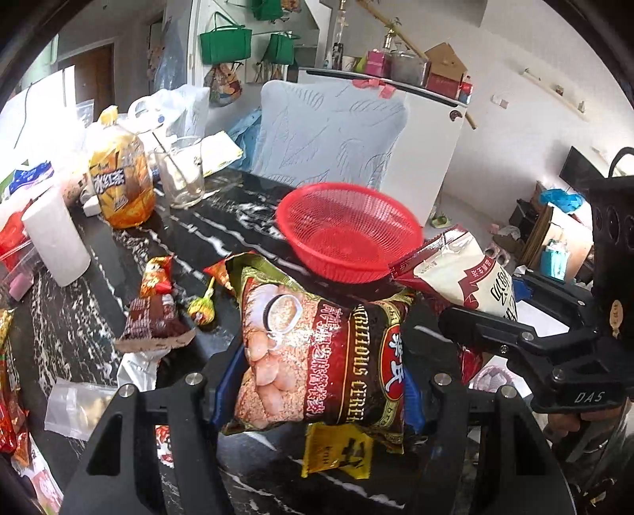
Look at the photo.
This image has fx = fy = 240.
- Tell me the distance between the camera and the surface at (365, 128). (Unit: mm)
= 557
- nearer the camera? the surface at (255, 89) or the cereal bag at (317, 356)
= cereal bag at (317, 356)
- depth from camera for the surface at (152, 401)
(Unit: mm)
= 62
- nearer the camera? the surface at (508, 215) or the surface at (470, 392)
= surface at (470, 392)
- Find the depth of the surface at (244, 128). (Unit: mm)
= 1458
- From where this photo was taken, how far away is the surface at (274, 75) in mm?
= 1856
